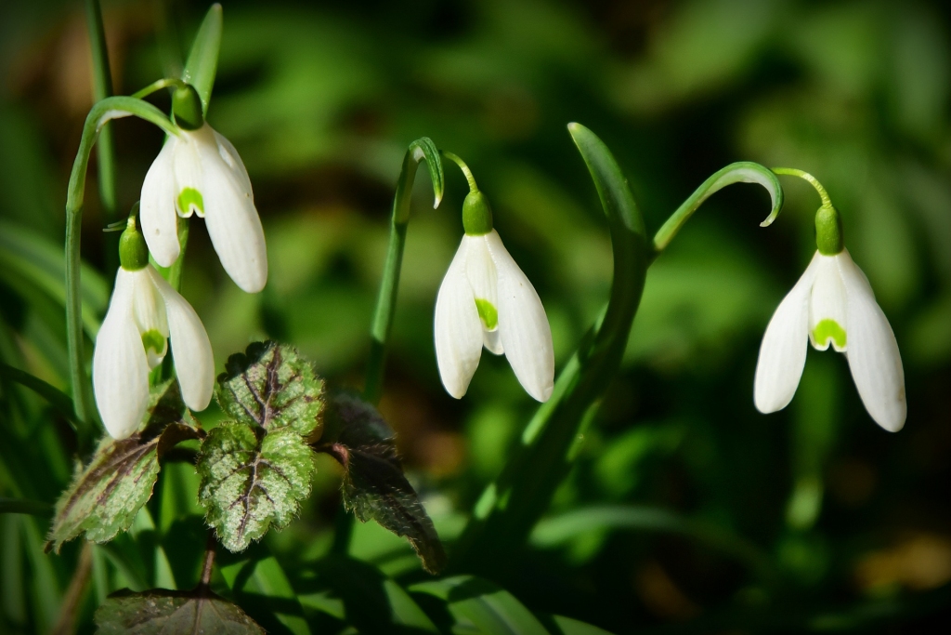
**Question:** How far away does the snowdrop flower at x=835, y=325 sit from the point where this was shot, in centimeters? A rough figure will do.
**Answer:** Approximately 13 cm

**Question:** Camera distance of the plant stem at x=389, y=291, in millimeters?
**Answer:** Approximately 143 mm

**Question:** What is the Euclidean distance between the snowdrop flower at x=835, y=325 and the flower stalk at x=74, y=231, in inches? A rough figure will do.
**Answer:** Approximately 3 in

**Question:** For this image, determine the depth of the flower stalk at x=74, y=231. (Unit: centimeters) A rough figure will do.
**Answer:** Approximately 13 cm

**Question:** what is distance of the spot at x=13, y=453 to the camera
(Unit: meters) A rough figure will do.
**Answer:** Approximately 0.15 m

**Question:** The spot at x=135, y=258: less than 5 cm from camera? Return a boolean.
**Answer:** False

